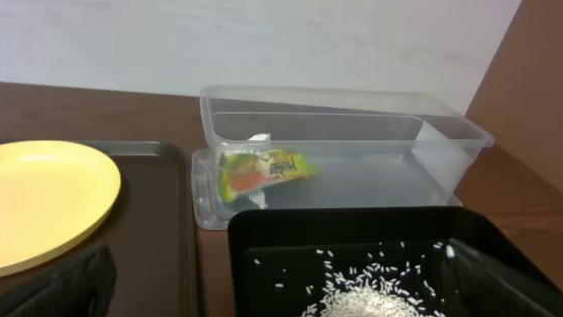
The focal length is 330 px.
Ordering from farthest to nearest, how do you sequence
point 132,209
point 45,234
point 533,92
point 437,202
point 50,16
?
point 533,92 → point 50,16 → point 437,202 → point 132,209 → point 45,234

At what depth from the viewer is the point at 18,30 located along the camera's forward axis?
1.617ft

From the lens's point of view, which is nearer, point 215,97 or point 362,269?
point 362,269

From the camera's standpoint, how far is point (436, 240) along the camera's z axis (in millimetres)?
363

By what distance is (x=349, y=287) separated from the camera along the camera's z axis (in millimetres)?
296

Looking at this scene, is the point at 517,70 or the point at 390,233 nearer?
the point at 390,233

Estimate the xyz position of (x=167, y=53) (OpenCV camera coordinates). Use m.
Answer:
(-0.194, -0.178, 0.547)

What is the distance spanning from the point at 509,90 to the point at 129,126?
664 mm

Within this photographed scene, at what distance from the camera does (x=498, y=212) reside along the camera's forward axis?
0.440m

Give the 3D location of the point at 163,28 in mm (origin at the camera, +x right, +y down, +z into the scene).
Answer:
(-193, -212, 525)

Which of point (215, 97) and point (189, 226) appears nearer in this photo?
point (189, 226)

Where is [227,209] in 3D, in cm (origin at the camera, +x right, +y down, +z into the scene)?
(-5.6, 5.3, 34.0)

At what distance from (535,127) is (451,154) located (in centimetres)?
30.3

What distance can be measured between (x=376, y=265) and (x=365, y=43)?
0.415 metres

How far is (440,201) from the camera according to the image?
0.415 m

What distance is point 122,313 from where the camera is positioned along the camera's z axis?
0.794ft

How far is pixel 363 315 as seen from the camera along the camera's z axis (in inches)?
10.77

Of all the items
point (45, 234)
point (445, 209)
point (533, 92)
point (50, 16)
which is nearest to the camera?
point (45, 234)

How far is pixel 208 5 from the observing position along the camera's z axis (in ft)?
1.697

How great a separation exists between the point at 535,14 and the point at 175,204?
66.6 centimetres

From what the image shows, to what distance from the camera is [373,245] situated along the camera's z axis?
34.4 cm

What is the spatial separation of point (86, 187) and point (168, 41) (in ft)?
0.984

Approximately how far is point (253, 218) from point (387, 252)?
0.472 ft
